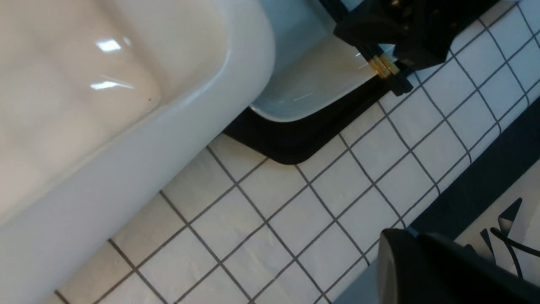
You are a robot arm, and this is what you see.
The spot at pixel 358,160 is how far from the camera? 332 mm.
Where along the depth axis is the spot at pixel 279,128, counting from the camera? 298 mm.
the depth at the spot at pixel 188,126? 151 mm.
Checking: how far is the spot at pixel 247,32 from my camera right now? 159 mm.
Which sits closer to the camera, the spot at pixel 229,186 or the spot at pixel 526,15, in this frame? The spot at pixel 229,186.
Estimate how far from the lens the spot at pixel 502,114 is. 376 mm.
